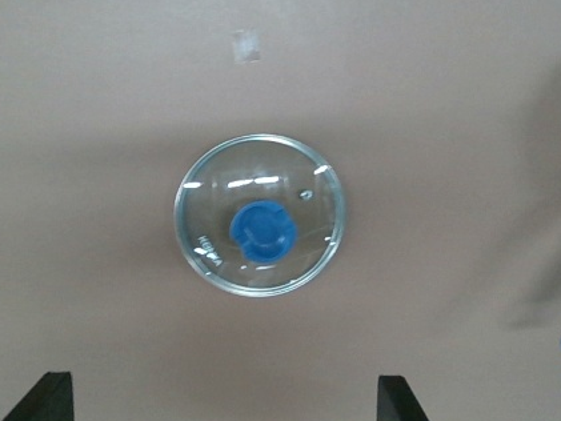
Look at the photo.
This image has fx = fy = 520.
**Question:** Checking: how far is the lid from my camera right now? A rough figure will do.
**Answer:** 479 mm

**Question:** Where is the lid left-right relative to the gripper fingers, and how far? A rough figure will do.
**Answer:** right 9 mm

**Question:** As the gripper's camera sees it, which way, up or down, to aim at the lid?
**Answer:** up

